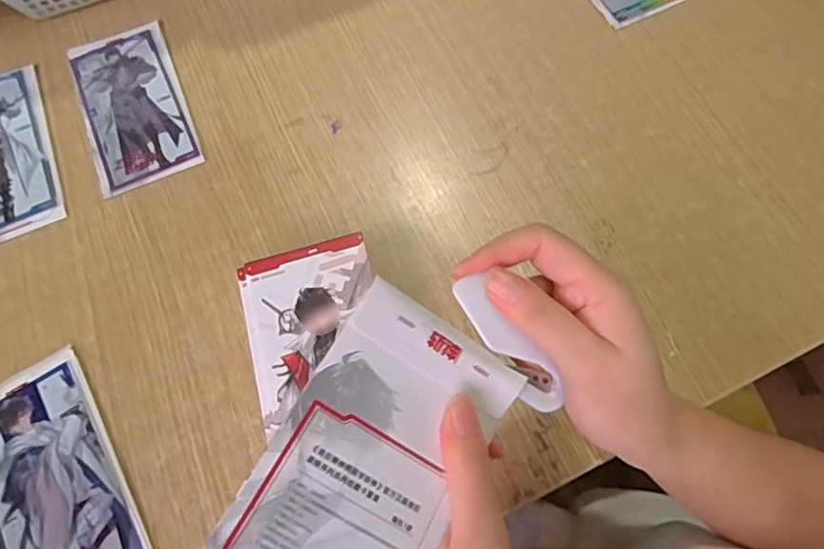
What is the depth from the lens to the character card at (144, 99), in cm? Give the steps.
Edge pixels: (107, 38), (155, 180)
Real size across the line of sight ≈ 13.0 cm
Size in the image = √((155 - 107)² + (180 - 38)²) = 150 px
Focal length ≈ 540 px
Depth = focal length × real size / size in the image = 540 × 13.0 / 150 = 46.8 cm
